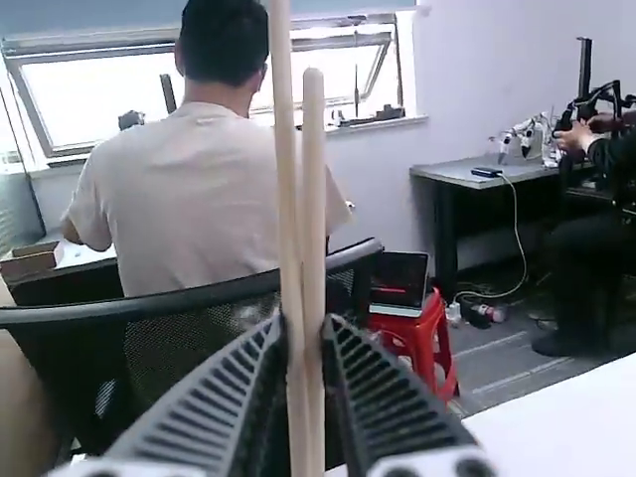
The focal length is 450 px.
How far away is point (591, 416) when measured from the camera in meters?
0.476

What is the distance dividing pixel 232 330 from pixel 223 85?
481mm

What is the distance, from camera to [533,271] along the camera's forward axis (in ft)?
8.141

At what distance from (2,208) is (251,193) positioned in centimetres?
144.5

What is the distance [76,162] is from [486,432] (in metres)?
2.098

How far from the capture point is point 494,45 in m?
2.442

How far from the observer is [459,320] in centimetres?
218.0

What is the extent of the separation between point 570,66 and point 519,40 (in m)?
0.363

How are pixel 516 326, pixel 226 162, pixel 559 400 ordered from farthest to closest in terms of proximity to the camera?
pixel 516 326, pixel 226 162, pixel 559 400

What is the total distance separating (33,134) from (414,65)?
1.850m

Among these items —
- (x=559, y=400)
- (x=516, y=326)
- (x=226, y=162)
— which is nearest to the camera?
(x=559, y=400)

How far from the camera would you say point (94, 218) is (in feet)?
2.815

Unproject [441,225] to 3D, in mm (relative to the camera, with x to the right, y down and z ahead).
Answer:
(658, -80, 2414)

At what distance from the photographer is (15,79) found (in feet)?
6.313

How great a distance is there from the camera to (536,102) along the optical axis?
8.461 feet

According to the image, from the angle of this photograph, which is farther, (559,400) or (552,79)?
(552,79)

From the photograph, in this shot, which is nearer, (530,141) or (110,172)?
(110,172)

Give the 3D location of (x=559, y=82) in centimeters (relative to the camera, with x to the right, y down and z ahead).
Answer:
(137.5, -89.7, 257.4)

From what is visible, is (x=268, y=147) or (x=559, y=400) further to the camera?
(x=268, y=147)

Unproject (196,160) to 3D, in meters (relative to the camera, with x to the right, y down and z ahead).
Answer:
(-0.213, -0.138, 0.778)

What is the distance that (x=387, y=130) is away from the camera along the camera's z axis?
7.830ft

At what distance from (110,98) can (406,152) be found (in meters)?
1.485

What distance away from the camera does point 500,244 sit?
250.3cm
